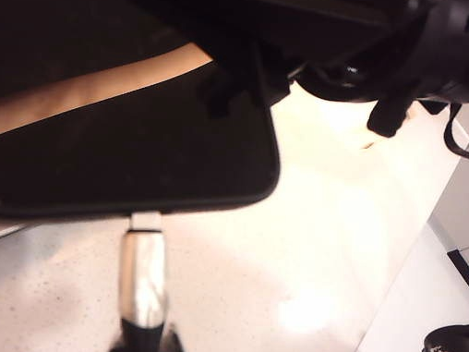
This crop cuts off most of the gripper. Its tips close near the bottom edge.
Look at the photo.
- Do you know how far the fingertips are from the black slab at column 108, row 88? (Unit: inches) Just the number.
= 2.3
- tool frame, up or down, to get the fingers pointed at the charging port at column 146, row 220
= up
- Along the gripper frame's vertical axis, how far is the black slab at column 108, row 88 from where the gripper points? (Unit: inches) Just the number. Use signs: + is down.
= -2.0
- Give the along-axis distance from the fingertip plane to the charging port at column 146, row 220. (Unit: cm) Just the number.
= 1.0
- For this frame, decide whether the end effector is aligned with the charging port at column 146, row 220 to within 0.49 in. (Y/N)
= N
